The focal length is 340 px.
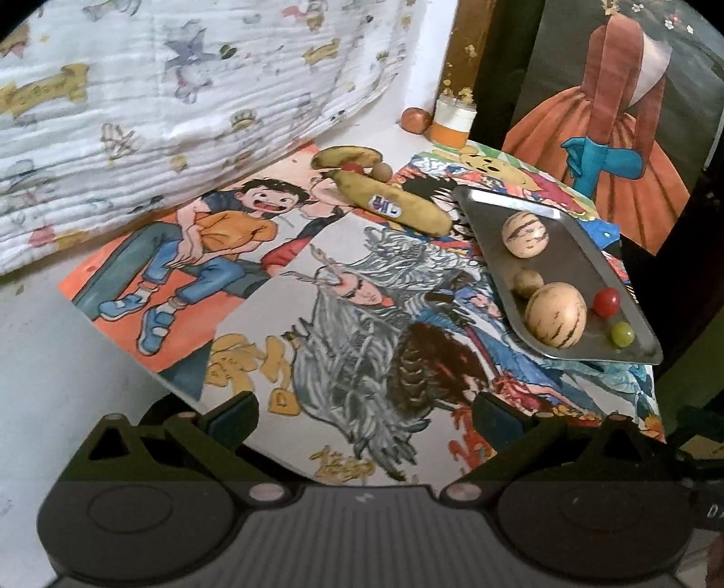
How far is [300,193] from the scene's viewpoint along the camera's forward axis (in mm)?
356

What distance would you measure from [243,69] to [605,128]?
0.909 metres

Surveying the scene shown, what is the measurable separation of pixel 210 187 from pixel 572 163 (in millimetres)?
920

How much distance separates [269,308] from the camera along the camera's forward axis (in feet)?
0.717

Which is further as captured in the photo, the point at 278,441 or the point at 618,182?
the point at 618,182

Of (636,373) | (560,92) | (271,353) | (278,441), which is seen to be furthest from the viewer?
(560,92)

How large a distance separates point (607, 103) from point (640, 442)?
0.983 meters

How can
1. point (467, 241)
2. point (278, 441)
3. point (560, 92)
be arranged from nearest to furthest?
point (278, 441) → point (467, 241) → point (560, 92)

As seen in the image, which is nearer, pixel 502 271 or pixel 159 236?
pixel 159 236

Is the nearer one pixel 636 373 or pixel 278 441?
pixel 278 441

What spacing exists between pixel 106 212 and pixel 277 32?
0.231 meters

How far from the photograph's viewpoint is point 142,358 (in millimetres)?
175

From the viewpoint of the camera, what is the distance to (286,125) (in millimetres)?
334

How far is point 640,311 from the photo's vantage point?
28.9cm

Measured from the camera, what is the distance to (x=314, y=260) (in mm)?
267

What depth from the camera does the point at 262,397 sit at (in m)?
0.168

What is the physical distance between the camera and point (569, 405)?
20.9 centimetres

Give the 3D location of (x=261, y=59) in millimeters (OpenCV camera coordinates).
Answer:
(-99, -243, 241)

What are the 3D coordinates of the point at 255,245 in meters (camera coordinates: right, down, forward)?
(-0.093, -0.058, 0.273)

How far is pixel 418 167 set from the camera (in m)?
0.491

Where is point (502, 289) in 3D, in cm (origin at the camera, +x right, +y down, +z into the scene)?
(11.9, -2.1, 27.2)

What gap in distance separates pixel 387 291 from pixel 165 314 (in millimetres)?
165

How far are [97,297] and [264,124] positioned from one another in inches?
9.29
